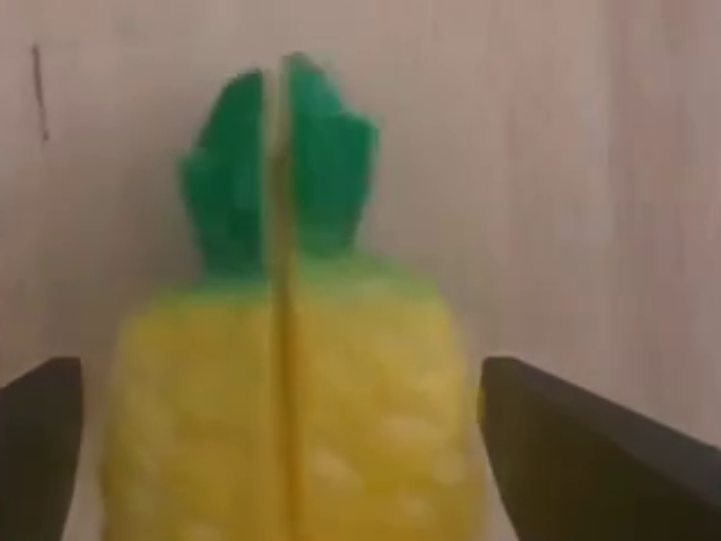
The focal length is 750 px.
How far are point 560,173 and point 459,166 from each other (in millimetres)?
18

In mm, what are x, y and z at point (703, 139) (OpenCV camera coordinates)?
(58, -23, 141)

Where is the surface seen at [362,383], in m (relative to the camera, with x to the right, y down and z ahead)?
(0.000, 0.013, 0.085)

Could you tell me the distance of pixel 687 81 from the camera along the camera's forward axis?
13.9 cm

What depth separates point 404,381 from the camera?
8.6 centimetres

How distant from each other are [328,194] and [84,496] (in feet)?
0.21

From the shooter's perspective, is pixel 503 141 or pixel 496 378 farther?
pixel 503 141

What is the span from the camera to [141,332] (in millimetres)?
86

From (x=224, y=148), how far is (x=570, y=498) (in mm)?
59

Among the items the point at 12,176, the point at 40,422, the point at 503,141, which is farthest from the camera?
the point at 503,141

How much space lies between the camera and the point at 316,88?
100 mm

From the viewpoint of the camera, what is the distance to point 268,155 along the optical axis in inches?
3.75

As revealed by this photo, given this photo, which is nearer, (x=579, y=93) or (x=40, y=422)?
(x=40, y=422)

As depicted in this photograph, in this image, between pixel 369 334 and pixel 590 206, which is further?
pixel 590 206

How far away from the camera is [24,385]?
0.09 metres

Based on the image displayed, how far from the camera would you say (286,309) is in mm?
87

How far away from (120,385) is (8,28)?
0.194ft

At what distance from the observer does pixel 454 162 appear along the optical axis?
12.7 cm

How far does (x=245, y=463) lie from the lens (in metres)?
0.08

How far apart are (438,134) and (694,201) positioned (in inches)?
1.89

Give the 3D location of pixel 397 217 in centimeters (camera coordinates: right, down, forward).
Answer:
(0.6, -0.9, 12.5)

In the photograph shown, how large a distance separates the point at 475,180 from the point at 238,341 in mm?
60

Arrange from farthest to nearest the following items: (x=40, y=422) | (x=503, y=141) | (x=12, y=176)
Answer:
(x=503, y=141), (x=12, y=176), (x=40, y=422)
